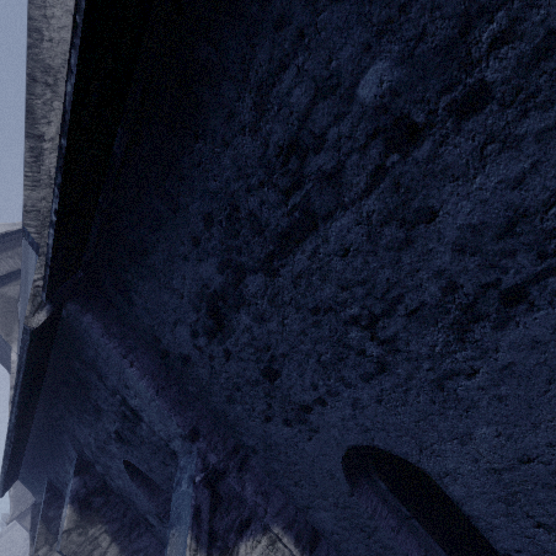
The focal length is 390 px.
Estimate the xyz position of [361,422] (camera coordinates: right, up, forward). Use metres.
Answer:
(0.68, -1.19, 3.07)

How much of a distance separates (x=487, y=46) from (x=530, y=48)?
0.16 m

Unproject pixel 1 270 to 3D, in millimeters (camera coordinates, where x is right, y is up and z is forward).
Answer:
(-10868, 202, 16294)

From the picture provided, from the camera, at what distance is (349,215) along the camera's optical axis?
2.36 m

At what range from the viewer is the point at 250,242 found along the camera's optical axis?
9.56 ft

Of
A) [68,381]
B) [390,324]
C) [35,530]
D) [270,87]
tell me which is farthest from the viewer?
[35,530]

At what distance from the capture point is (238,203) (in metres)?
2.82

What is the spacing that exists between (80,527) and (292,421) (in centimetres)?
560

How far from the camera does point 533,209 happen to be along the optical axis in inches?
71.3

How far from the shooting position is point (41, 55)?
6.08 meters

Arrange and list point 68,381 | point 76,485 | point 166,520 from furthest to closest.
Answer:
point 76,485
point 166,520
point 68,381

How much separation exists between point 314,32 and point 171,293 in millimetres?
2460

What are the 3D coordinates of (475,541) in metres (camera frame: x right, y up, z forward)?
(1.77, -2.36, 3.19)

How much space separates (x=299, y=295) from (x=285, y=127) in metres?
1.11

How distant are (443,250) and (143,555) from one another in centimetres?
782

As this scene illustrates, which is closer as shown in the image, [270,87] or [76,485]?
[270,87]

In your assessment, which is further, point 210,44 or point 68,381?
point 68,381

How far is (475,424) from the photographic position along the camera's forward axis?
2.46m

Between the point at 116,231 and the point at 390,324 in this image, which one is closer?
the point at 390,324

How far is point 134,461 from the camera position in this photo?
5.57 m

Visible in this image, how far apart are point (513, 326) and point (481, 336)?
18 cm

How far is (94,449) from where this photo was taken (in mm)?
6442

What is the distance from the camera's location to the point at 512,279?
6.49 ft
